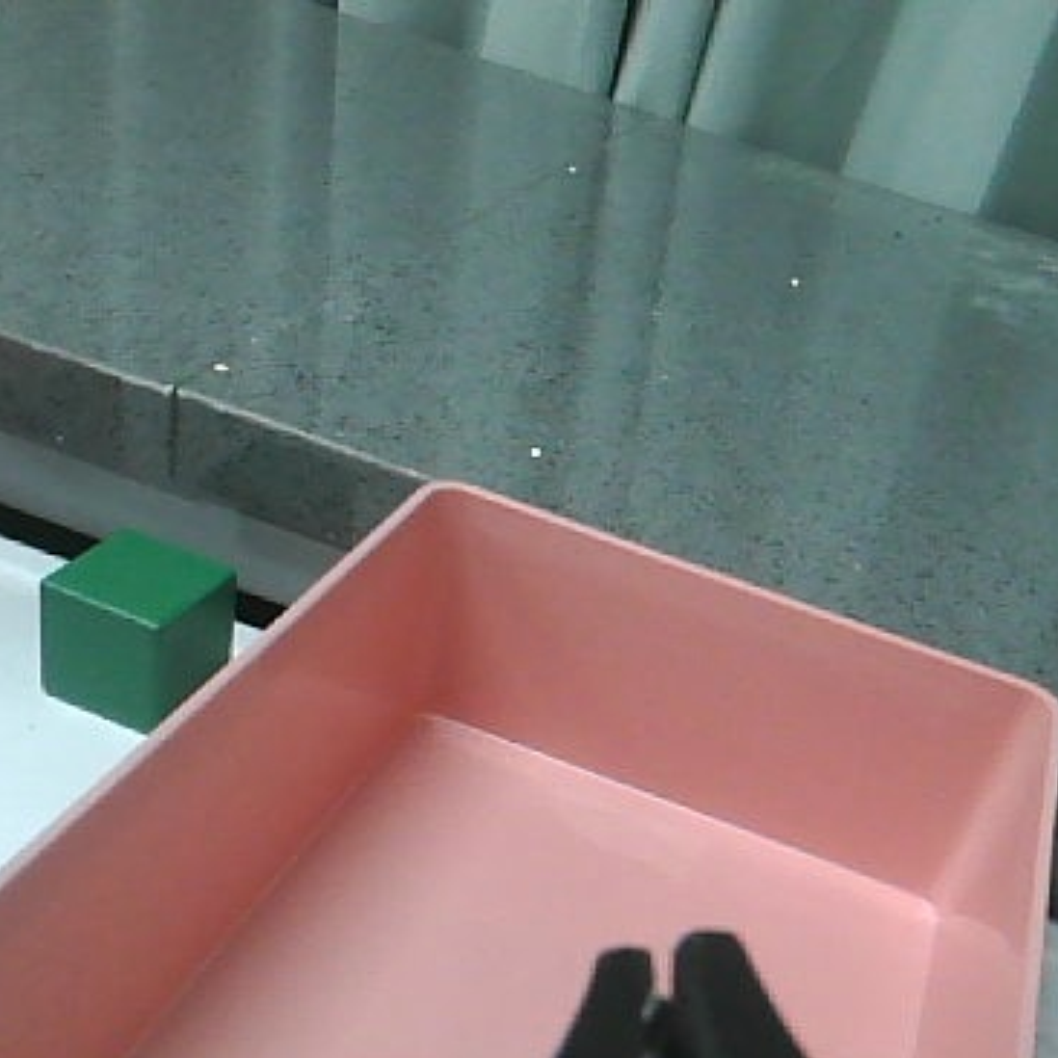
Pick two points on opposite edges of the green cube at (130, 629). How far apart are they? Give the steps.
Physical span ~ 6.6 cm
Endpoints: (100, 712), (162, 544)
Span in pixels = sqrt((162 - 100)**2 + (712 - 544)**2) = 179 px
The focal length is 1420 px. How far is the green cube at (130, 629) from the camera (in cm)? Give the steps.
Distance = focal length * physical span / span in pixels = 1420 * 6.6 / 179 = 52.4 cm
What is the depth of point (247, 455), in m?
0.546
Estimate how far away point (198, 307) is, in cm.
60.6
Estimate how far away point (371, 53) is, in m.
1.024
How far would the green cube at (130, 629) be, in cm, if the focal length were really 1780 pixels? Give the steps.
Distance = focal length * physical span / span in pixels = 1780 * 6.6 / 179 = 65.6 cm
